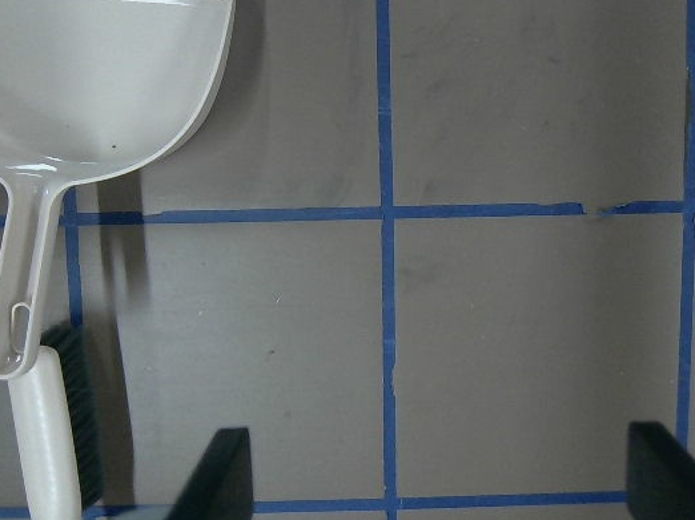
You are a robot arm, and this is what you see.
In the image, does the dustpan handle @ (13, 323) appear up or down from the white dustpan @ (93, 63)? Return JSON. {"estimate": "down"}
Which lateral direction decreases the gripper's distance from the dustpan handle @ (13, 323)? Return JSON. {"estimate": "left"}
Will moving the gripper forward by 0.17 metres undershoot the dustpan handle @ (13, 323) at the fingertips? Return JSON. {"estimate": true}
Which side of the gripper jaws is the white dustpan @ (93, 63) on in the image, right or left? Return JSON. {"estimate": "left"}
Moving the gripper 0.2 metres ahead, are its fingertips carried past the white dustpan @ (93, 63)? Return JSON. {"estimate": false}
